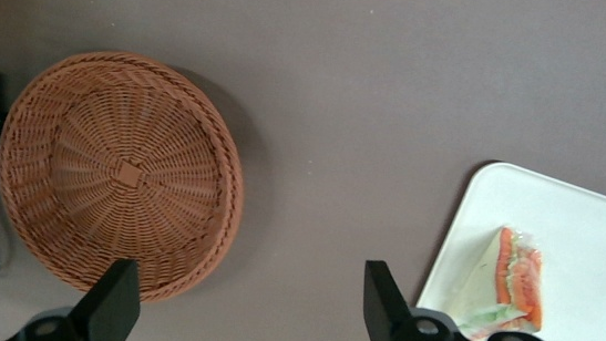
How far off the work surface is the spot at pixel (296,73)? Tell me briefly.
Measured up from the work surface, the spot at pixel (296,73) is at 0.0 inches.
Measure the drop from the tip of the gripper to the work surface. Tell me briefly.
To bring its tips level with the work surface, the hand must descend 13.6 inches.
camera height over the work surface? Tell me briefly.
The camera is 19.5 inches above the work surface.
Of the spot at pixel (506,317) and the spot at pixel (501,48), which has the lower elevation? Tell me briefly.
The one that's lower is the spot at pixel (501,48).
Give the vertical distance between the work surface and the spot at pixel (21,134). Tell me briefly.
The spot at pixel (21,134) is 1.8 inches above the work surface.
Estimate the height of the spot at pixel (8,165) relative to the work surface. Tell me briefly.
Measured up from the work surface, the spot at pixel (8,165) is at 2.1 inches.
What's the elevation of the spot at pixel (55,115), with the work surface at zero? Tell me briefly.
The spot at pixel (55,115) is 0.9 inches above the work surface.
